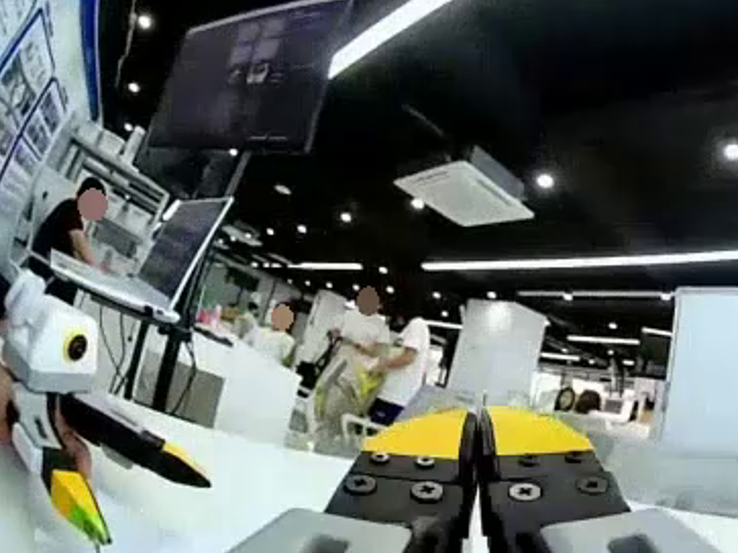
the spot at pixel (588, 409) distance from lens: 3472 millimeters
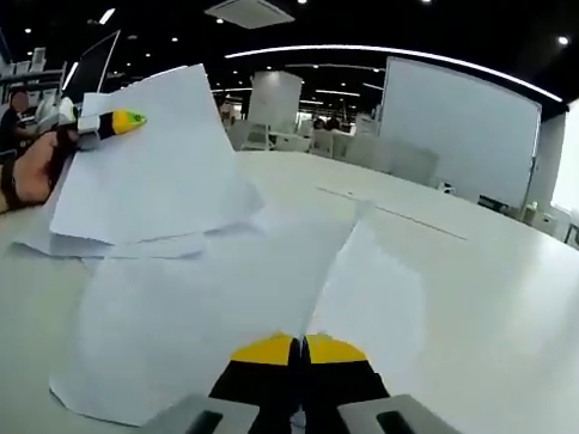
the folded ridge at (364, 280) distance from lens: 194 millimeters
